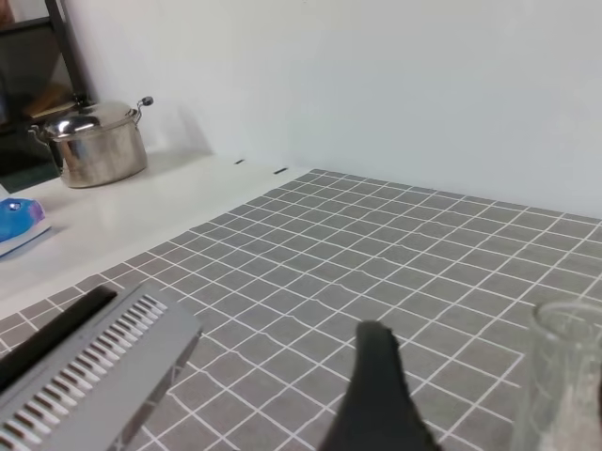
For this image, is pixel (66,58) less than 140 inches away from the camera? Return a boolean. true
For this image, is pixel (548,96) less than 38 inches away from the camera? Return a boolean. true
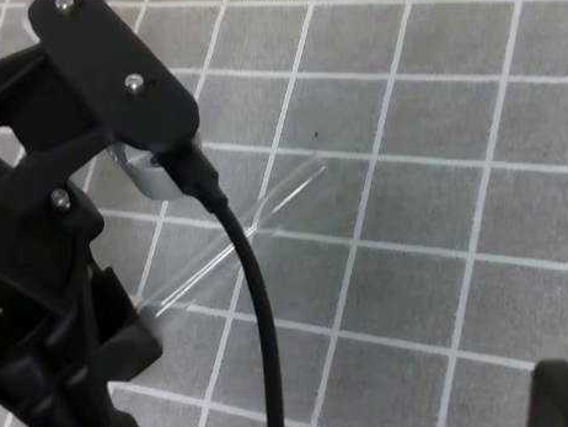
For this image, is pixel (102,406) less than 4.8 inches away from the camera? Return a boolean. false
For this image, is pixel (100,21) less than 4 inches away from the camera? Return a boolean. false
